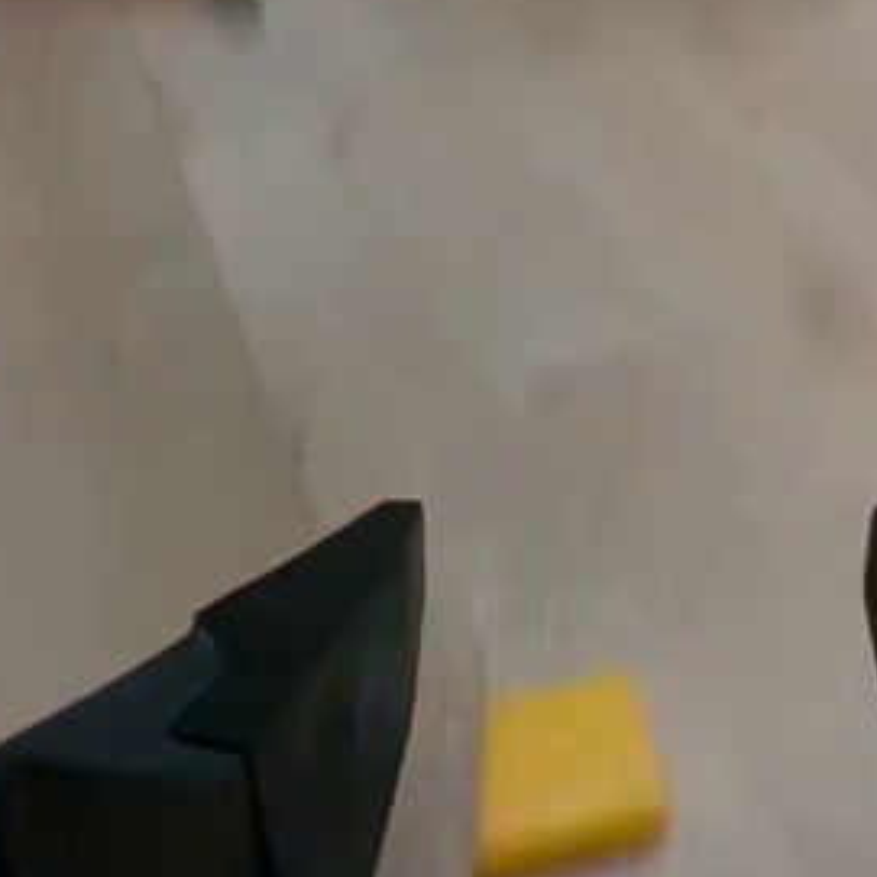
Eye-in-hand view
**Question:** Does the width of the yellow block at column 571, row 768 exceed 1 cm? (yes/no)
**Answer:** yes

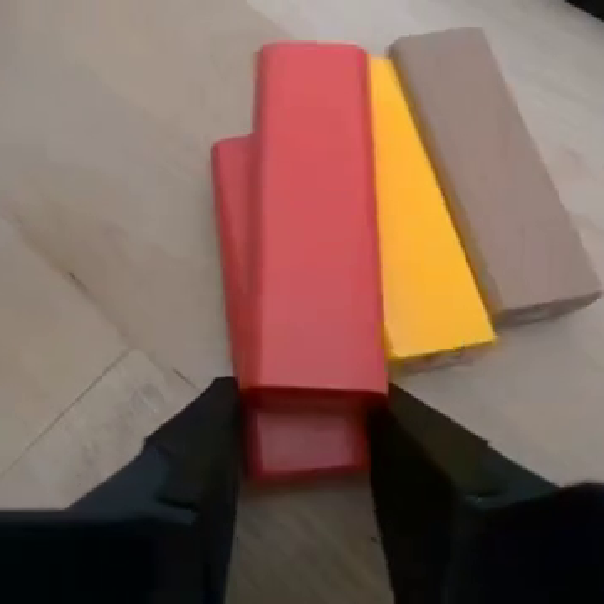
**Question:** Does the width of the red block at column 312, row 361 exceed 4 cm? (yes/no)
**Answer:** no

